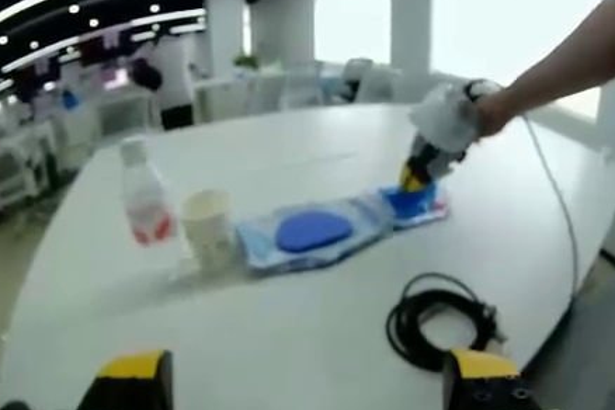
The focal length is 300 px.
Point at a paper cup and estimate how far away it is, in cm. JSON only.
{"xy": [209, 230], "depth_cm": 32.3}
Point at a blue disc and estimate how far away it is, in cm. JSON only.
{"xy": [306, 230], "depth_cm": 41.0}
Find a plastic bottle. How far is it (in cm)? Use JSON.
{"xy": [146, 205], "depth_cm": 28.3}
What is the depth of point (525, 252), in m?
0.373
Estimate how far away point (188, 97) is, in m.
2.455
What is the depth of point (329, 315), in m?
0.301
